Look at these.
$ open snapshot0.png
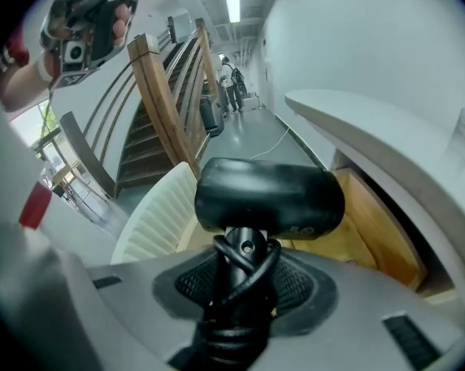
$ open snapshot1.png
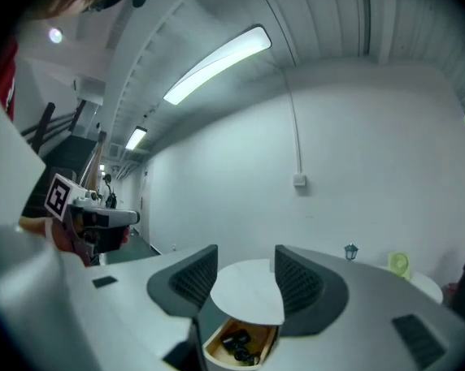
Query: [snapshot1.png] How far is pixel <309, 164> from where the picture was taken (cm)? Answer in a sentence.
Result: Measured from the camera, pixel <309, 164> is 80.3 cm away.
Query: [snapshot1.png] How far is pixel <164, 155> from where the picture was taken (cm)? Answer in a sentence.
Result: From the lens, pixel <164, 155> is about 228.3 cm away.
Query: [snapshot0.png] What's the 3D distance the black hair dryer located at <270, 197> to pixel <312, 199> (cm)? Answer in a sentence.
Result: A string stretched from the black hair dryer located at <270, 197> to pixel <312, 199> would measure 3.3 cm.
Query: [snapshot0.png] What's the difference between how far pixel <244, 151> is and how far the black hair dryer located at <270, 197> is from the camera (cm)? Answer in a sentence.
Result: Relative to the black hair dryer located at <270, 197>, pixel <244, 151> is further back by 140.0 cm.
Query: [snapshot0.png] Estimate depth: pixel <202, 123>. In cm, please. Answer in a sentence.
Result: From the lens, pixel <202, 123> is about 165.5 cm away.
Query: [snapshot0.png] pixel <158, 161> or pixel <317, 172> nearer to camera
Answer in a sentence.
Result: When pixel <158, 161> and pixel <317, 172> are compared by distance to the camera, the closer is pixel <317, 172>.
